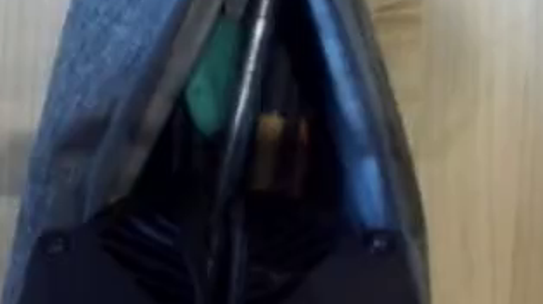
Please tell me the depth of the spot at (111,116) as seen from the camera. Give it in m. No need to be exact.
Looks like 0.18 metres.
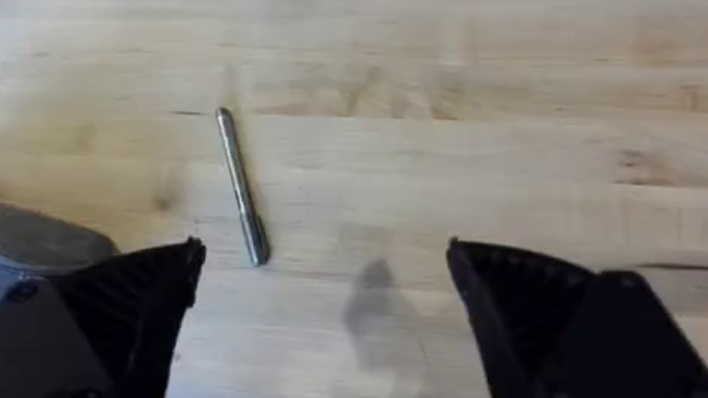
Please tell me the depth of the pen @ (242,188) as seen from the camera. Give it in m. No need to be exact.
Looks like 0.46 metres.
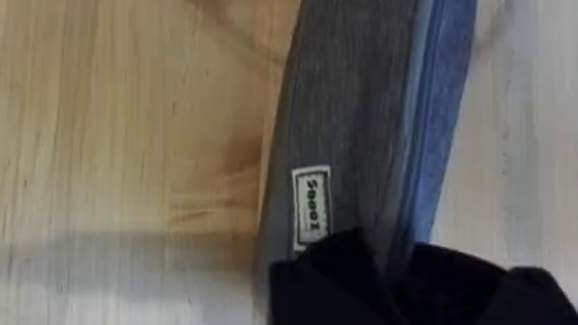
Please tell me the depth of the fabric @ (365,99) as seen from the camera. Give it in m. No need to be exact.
Looks like 0.17 metres.
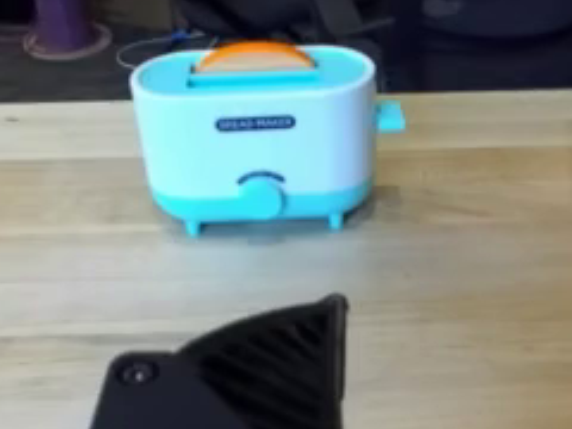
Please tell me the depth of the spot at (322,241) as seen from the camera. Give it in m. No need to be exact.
Looks like 0.51 metres.
